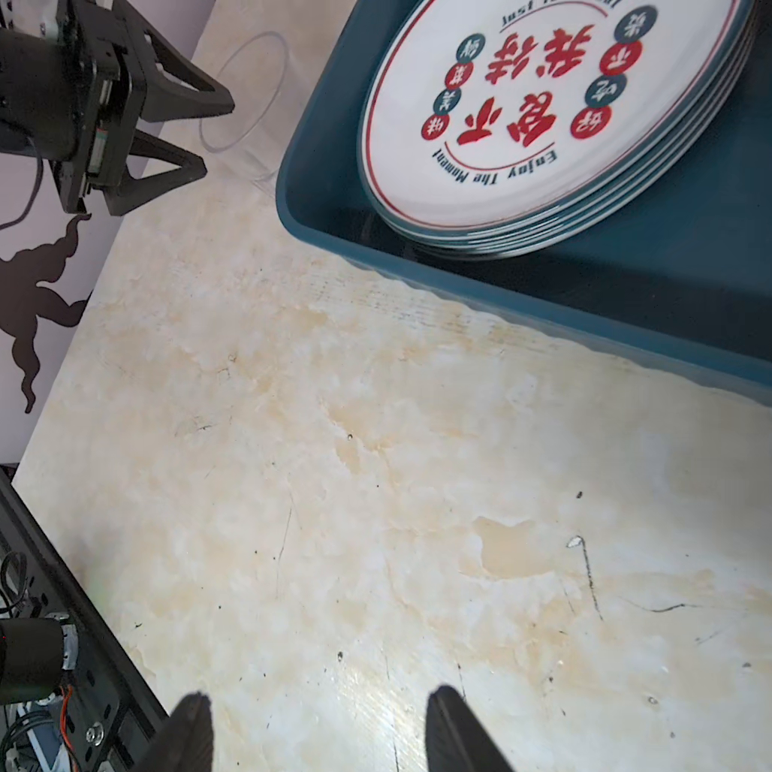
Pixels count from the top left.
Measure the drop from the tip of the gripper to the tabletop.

18.5 centimetres

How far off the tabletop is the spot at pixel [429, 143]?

2.9 centimetres

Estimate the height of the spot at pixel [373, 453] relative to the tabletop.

0.0 centimetres

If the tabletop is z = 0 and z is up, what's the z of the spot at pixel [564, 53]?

3.1 centimetres

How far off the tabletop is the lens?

27.0 centimetres

